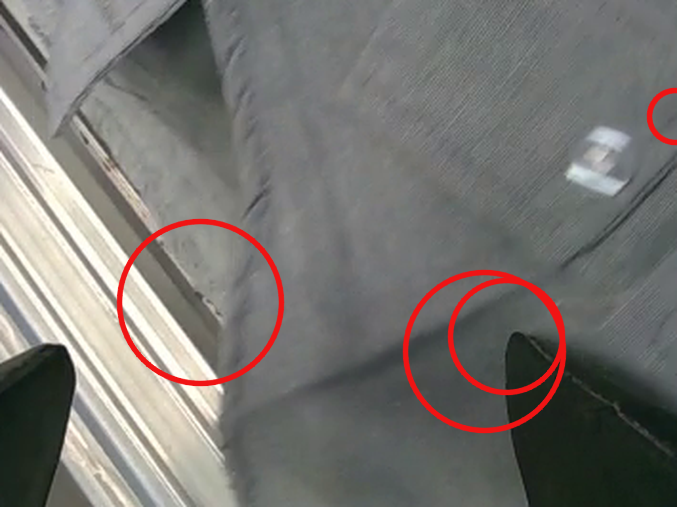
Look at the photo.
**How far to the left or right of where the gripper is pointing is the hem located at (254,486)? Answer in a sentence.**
I'd say 0.4 inches to the left.

